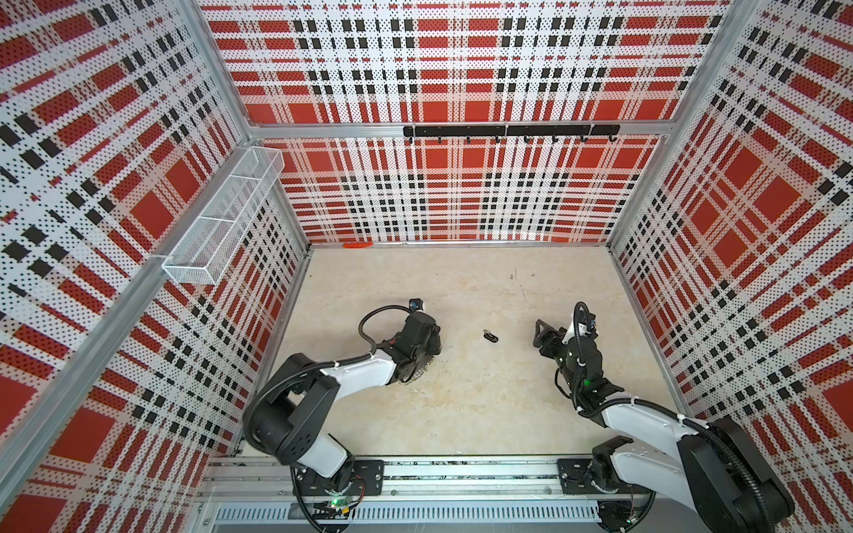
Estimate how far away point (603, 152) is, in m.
1.003
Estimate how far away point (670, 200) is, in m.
0.970
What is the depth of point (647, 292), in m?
1.087
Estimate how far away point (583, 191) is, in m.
1.122
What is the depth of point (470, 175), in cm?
107.6
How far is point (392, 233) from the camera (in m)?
1.282
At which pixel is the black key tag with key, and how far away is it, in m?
(488, 335), 0.989 m
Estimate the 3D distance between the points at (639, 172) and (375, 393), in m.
1.060
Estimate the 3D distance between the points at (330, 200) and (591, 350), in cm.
95.1
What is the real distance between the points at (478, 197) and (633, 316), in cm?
64.1
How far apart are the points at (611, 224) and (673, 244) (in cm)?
28.6
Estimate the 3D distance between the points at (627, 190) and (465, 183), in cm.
54.9
